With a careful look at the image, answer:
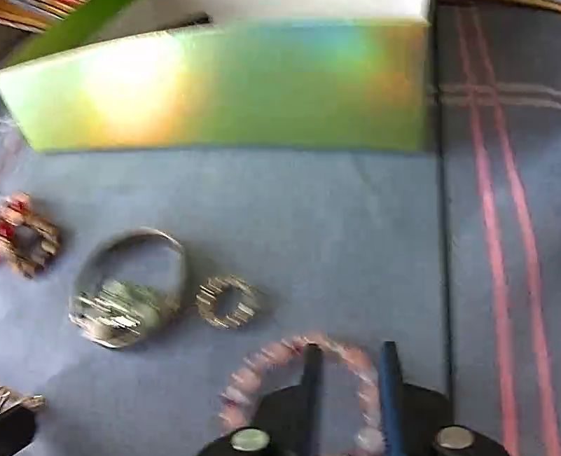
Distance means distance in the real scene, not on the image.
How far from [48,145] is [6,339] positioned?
148 millimetres

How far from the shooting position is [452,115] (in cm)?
22.0

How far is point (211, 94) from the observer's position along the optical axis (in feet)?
0.682

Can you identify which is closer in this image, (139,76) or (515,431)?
(515,431)

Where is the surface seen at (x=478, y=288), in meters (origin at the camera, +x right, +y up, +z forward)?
(0.074, -0.023, 0.150)

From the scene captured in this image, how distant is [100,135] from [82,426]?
176 mm

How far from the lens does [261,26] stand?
170 millimetres

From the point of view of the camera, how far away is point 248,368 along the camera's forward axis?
0.150 metres

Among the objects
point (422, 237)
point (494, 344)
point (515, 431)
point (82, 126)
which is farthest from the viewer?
point (82, 126)

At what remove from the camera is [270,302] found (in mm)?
168

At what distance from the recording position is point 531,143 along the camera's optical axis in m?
0.194

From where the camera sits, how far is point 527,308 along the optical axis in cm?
13.9

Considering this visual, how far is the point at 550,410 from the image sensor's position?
11.4cm

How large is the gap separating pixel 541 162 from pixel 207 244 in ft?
0.541

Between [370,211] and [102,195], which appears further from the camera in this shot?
[102,195]

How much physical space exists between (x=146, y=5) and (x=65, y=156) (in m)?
0.192

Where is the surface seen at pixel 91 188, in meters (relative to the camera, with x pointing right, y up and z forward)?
(-0.115, 0.024, 0.243)

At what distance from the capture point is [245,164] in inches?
8.87

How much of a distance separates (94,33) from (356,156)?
265 millimetres

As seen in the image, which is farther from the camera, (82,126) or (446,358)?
(82,126)

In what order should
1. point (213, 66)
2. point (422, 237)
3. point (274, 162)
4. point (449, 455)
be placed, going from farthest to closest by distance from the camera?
point (274, 162), point (213, 66), point (422, 237), point (449, 455)

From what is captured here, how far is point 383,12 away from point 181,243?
26.3 cm

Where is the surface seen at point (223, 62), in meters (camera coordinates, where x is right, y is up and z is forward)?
(-0.029, 0.076, 0.190)
